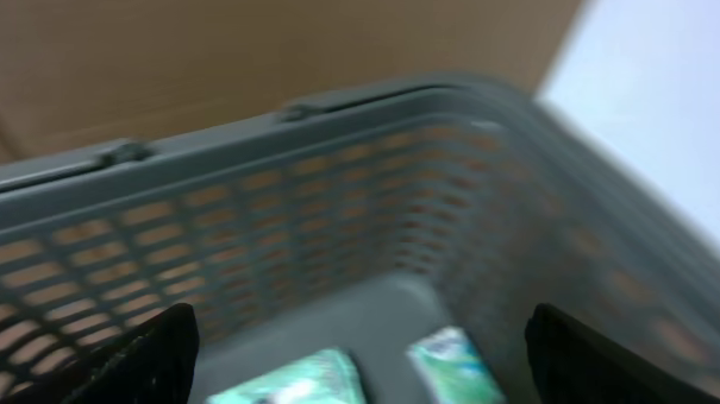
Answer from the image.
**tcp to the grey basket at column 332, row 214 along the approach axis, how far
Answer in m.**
approximately 0.212 m

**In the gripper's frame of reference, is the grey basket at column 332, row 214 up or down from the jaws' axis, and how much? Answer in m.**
down by 0.089 m

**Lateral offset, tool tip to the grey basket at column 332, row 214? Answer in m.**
left by 0.023 m

